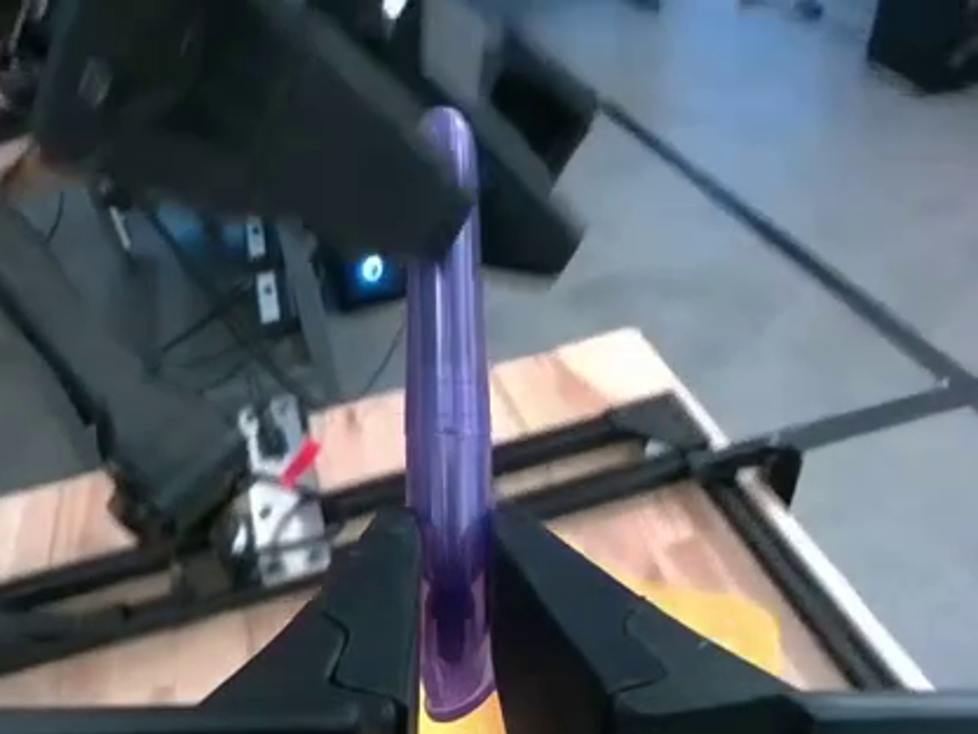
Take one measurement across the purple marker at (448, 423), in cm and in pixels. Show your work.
Physical size ≈ 9.0 cm
Edges: (445, 108), (451, 720)
Apparent size = √((451 - 445)² + (720 - 108)²) = 612 px
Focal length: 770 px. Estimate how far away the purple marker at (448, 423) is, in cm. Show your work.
Depth = focal length × physical size / apparent size = 770 × 9.0 / 612 = 11.3 cm
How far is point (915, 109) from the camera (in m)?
2.75
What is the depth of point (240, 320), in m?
2.08
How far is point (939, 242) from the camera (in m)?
2.14
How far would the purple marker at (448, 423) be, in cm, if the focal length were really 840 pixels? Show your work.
Depth = focal length × physical size / apparent size = 840 × 9.0 / 612 = 12.4 cm
